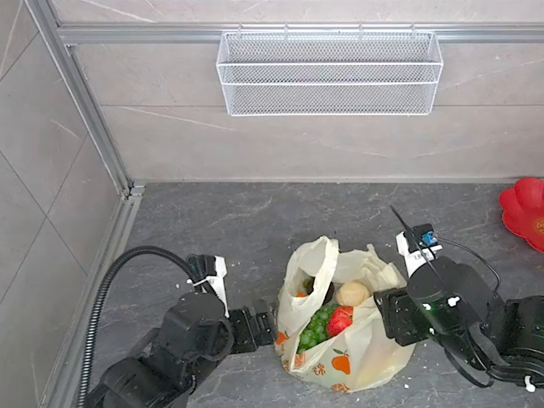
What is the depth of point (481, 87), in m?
1.047
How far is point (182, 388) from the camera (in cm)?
51.4
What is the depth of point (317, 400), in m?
0.870
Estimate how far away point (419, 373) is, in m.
0.903
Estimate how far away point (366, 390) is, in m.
0.879
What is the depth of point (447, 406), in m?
0.862
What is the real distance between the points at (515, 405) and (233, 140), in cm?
86.2
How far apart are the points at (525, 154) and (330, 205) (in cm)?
52.9
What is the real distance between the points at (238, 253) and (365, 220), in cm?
32.1
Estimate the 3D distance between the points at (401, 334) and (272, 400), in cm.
40.5
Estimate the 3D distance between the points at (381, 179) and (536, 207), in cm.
40.4
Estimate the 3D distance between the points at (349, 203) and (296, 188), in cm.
15.0
